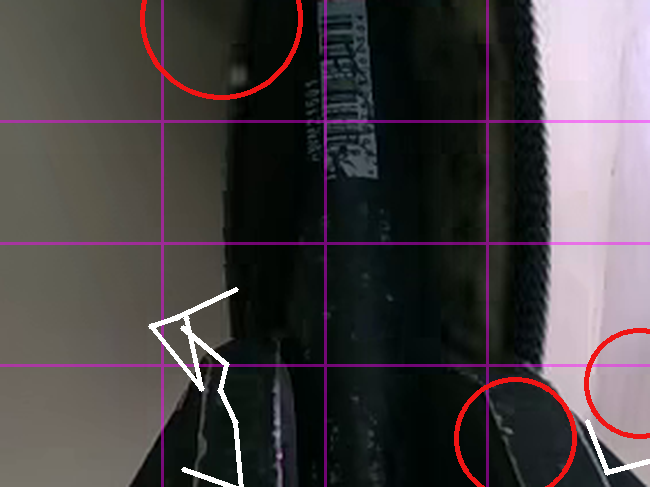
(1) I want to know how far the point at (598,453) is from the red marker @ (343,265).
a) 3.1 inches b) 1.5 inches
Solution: b)
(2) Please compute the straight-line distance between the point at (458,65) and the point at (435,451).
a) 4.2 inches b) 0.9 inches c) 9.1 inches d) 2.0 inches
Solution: d)
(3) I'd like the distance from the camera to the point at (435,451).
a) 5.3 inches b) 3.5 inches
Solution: b)
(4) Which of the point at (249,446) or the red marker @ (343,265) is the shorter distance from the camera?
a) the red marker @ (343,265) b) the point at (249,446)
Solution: b)
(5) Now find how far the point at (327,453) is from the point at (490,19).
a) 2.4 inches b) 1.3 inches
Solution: a)
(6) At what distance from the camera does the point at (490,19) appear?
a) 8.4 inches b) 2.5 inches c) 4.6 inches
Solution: c)
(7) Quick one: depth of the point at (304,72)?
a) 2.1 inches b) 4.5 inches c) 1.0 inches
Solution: b)
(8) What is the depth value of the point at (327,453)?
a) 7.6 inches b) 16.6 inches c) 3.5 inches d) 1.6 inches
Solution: c)
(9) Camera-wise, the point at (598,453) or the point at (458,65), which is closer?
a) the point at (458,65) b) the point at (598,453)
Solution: b)
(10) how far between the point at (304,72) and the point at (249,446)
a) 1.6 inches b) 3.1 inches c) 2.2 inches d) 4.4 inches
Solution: c)
